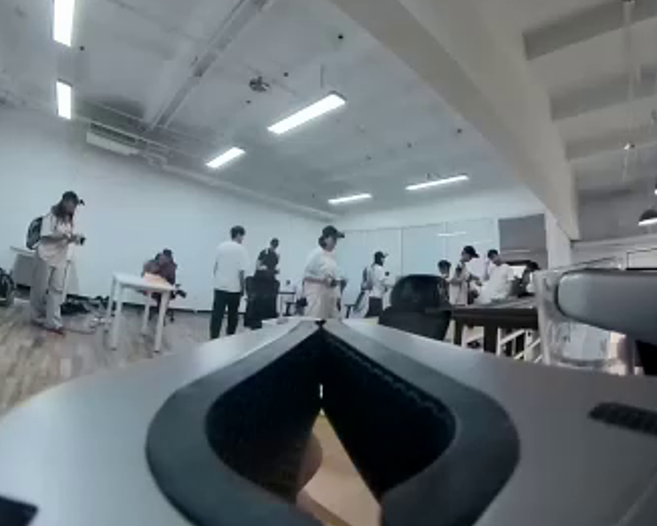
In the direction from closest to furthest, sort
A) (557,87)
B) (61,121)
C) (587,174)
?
1. (557,87)
2. (61,121)
3. (587,174)

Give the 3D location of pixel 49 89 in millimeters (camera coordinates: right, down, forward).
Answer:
(-4610, -2492, 3295)

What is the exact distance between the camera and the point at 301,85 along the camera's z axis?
3.706 m

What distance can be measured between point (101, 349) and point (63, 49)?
3.760 metres

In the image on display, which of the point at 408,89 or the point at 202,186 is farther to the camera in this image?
the point at 202,186

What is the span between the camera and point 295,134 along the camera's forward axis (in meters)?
5.215

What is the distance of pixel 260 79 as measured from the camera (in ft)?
8.171

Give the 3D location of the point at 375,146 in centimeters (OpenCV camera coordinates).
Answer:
(92.9, -220.1, 546.7)

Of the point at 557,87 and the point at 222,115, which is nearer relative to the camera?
the point at 557,87

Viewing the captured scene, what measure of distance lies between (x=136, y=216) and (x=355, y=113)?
4.494 metres

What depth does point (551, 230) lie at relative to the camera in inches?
190.68

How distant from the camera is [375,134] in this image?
5.012m

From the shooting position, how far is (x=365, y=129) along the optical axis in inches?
192.88

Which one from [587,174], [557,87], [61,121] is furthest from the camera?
[587,174]

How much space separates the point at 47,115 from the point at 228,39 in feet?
13.864

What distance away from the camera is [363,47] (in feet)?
9.435

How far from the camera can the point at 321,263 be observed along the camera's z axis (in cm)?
356.5

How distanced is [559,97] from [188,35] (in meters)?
4.985

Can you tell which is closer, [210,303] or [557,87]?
[557,87]

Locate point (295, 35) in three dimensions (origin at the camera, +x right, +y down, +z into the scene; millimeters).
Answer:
(-367, -2488, 2717)

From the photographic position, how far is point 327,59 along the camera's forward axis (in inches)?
123.10

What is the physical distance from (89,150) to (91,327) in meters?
3.313

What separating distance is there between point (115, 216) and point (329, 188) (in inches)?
185.99
